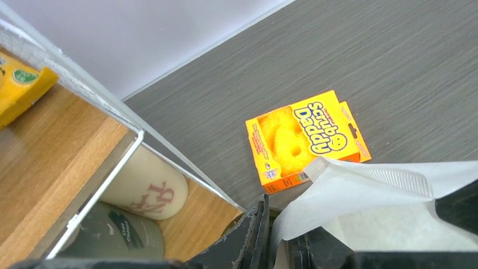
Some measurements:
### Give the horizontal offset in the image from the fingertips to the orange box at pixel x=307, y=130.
33 millimetres to the right

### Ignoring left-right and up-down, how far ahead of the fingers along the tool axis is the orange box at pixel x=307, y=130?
225 millimetres

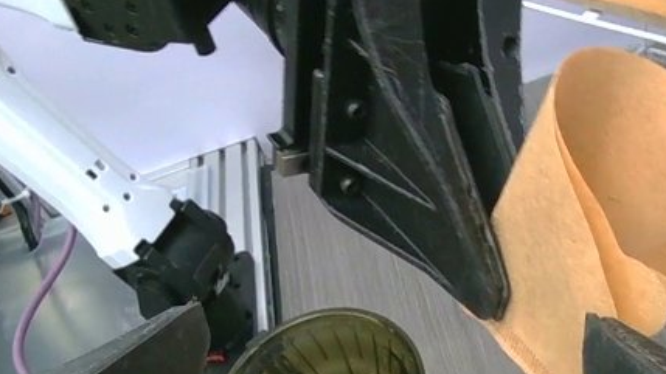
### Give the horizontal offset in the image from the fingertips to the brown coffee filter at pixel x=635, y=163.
62 millimetres to the right

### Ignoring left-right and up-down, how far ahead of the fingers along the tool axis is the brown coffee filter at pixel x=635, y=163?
43 millimetres

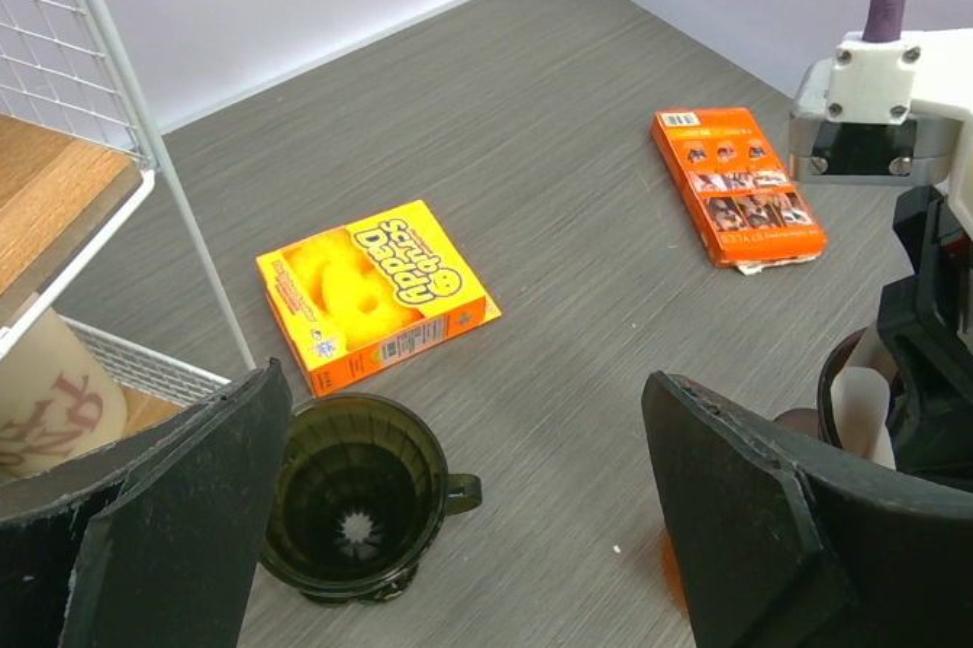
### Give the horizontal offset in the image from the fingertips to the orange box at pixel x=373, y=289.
73 millimetres to the left

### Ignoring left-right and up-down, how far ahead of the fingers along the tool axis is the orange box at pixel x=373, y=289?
213 millimetres

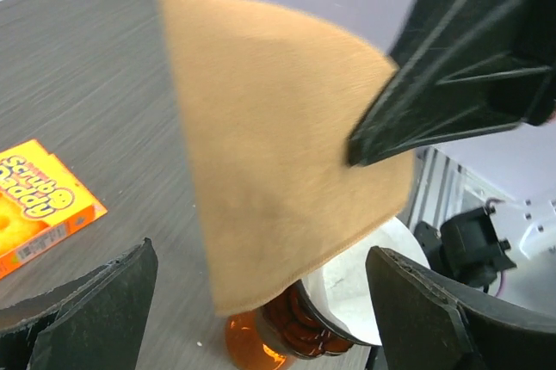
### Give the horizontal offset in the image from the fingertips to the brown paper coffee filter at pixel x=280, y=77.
6 millimetres to the right

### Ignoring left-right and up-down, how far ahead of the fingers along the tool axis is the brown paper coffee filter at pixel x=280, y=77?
16 millimetres

